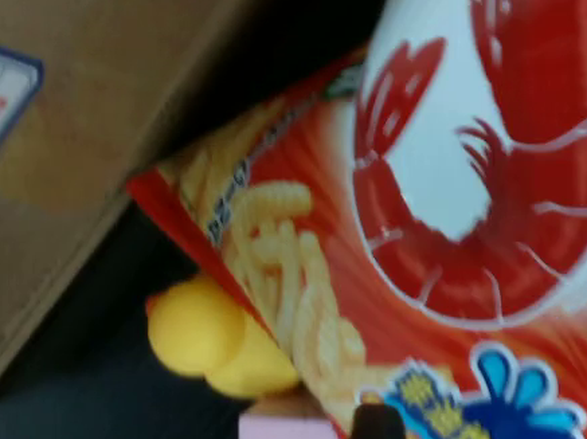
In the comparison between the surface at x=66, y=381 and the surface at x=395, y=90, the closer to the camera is the surface at x=395, y=90.
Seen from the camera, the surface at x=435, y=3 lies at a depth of 15.9 centimeters.
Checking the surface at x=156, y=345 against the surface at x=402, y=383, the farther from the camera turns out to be the surface at x=156, y=345.
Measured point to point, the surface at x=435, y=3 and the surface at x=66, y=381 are 22.2 centimeters apart.
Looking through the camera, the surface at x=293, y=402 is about 25.1 centimeters away.
